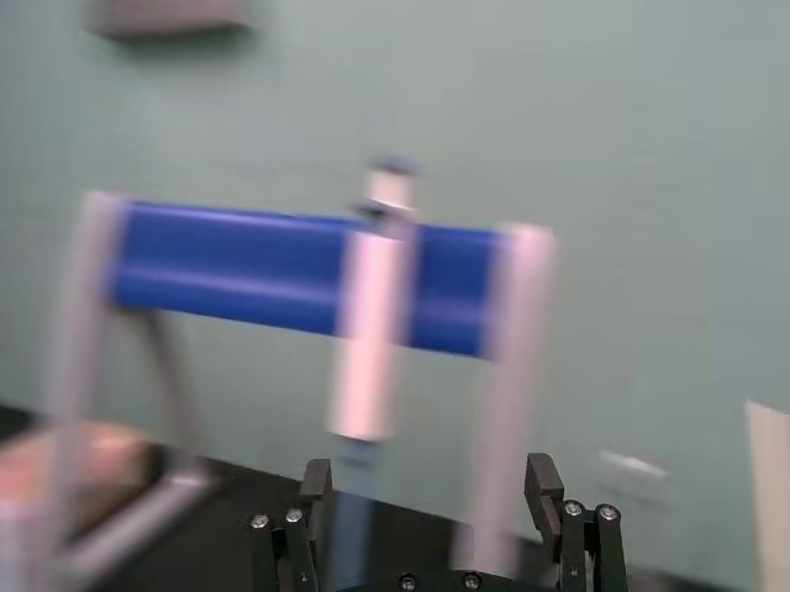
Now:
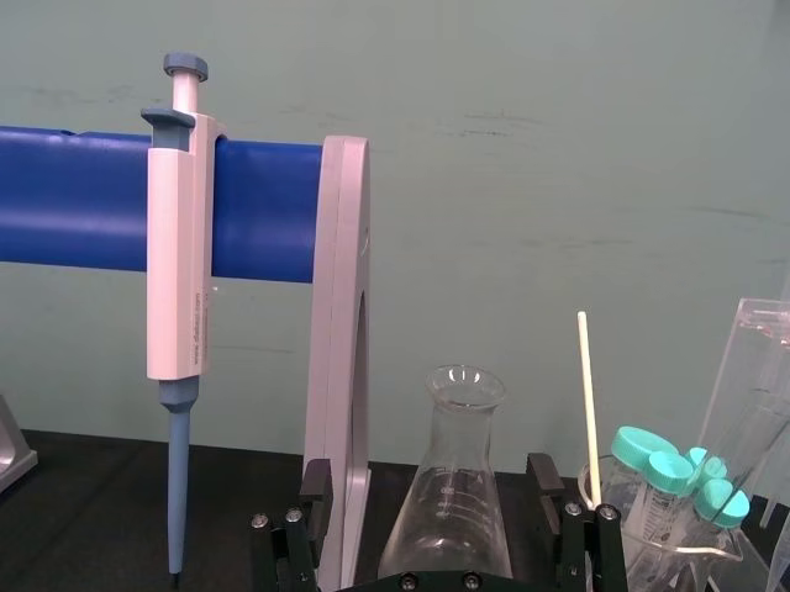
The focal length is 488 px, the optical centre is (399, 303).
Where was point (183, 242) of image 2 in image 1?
[385, 317]
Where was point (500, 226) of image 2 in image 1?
[656, 301]
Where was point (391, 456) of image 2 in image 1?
[521, 532]
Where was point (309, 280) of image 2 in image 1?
[487, 357]
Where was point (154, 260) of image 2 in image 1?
[360, 332]
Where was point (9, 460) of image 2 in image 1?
[195, 482]
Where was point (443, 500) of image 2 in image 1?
out of view
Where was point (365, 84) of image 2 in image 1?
[521, 161]
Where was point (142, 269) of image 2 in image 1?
[340, 335]
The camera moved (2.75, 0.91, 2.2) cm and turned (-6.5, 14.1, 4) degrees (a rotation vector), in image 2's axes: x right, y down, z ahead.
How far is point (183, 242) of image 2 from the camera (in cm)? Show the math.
Same point in image 1: (385, 317)
Lens distortion: small
With the camera's turn undone = (385, 317) rotated by (6.5, -14.1, -4) degrees = (260, 266)
Parallax in x = 260 - 183 = 77 px
Pixels from centre = 260 - 399 = -139 px
Depth = (focal length * move right - pixels from centre * move ahead) / parallax = (488 * 2.75 - (-139) * 2.2) / 77 = (1342 - (-305.8)) / 77 = 1647.8 / 77 = 21.4 cm
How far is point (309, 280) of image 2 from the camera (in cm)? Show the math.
Same point in image 1: (487, 357)
Lens distortion: small
With the camera's turn undone = (487, 357) rotated by (6.5, -14.1, -4) degrees = (367, 299)
Parallax in x = 367 - 309 = 58 px
Pixels from centre = 367 - 399 = -32 px
Depth = (focal length * move right - pixels from centre * move ahead) / parallax = (488 * 2.75 - (-32) * 2.2) / 58 = (1342 - (-70.4)) / 58 = 1412.4 / 58 = 24.4 cm
